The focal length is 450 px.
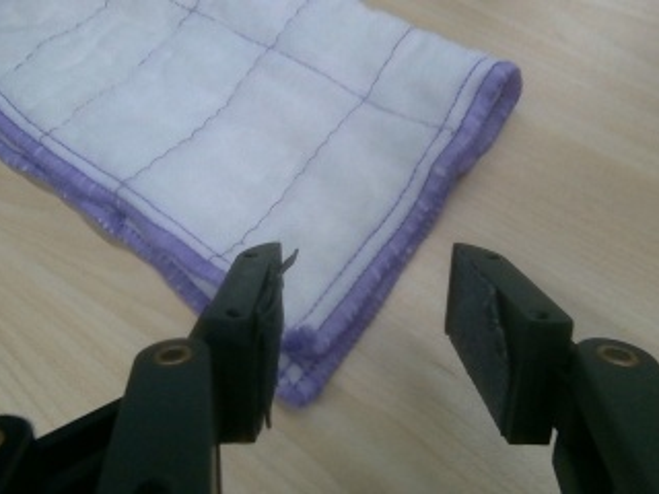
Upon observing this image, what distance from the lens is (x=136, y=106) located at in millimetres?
187

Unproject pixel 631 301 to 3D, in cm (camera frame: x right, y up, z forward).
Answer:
(9.2, -1.7, 13.7)

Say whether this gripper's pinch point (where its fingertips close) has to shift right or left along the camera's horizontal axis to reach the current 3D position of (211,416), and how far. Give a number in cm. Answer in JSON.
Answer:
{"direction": "left", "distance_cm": 2.2}

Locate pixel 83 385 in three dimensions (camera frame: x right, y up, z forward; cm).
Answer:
(-7.8, -4.4, 14.0)

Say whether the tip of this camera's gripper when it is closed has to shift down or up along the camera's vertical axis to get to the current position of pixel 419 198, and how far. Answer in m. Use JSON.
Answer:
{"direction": "up", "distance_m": 0.023}

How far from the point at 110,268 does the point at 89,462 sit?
0.361 feet

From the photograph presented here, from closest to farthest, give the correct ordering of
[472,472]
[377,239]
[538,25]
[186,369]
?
[186,369] < [472,472] < [377,239] < [538,25]

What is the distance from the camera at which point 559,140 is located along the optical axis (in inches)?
6.43

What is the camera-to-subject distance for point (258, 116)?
0.18 meters

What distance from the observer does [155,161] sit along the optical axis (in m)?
0.17

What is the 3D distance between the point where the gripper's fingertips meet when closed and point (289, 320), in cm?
4.0

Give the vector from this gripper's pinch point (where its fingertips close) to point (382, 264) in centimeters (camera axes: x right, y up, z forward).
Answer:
(1.0, 0.1, 3.4)

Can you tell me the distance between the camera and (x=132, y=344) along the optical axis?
14.4 centimetres

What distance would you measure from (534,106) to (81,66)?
194 millimetres

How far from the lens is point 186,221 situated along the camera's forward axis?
0.16m

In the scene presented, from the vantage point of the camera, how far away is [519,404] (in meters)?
0.07

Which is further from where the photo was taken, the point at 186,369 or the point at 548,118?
the point at 548,118

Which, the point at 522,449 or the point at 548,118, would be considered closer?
the point at 522,449

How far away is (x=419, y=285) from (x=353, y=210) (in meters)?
0.04

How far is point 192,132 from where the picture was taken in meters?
0.18

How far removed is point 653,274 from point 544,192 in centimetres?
4.1

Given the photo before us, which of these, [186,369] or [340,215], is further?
[340,215]

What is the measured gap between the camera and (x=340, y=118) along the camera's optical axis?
6.90 inches

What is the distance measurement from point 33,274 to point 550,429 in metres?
0.17

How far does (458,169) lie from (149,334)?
4.63 inches

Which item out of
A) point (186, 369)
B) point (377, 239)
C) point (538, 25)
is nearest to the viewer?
point (186, 369)

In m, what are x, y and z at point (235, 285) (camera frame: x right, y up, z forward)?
(-0.017, -0.007, 0.082)
